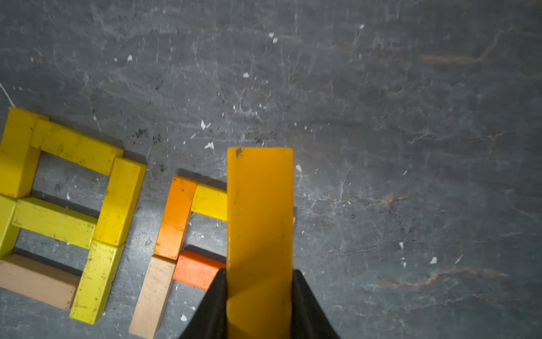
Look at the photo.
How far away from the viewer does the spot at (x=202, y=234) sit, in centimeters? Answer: ~23.3 centimeters.
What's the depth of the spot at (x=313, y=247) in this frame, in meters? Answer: ~0.238 meters.
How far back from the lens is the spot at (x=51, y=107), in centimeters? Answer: ~22.1 centimeters.
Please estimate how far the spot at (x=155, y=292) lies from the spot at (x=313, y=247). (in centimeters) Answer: ~19.4 centimeters.
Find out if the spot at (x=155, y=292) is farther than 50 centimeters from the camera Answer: Nope.
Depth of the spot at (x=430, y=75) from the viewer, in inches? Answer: ~9.3 inches.
